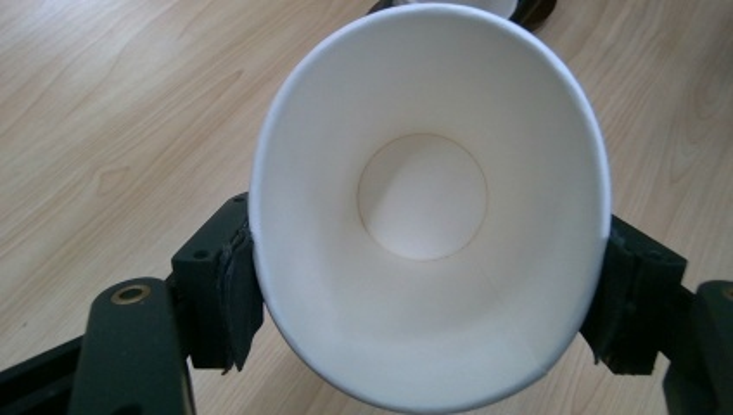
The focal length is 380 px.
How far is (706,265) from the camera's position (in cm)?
25.5

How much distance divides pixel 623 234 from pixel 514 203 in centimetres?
3.1

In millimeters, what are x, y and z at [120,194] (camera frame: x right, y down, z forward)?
(-137, -7, 207)

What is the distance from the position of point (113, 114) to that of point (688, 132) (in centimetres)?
41.4

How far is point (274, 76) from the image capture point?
24.9 cm

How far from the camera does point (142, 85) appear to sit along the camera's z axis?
0.759 feet

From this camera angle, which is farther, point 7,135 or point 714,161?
point 714,161

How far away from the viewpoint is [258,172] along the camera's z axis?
0.260ft

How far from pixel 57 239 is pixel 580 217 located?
0.236 meters

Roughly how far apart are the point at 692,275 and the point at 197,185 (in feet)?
1.061

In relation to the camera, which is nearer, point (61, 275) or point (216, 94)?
point (61, 275)

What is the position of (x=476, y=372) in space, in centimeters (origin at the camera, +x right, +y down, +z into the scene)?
(2.3, 3.5, 8.0)

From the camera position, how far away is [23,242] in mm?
190

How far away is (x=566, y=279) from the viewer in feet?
0.273

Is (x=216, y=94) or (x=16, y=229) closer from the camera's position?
(x=16, y=229)

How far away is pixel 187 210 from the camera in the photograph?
0.211 meters

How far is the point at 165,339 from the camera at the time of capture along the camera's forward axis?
0.183 ft

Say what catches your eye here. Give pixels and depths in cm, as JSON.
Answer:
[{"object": "cup", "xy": [429, 203], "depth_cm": 13.4}]
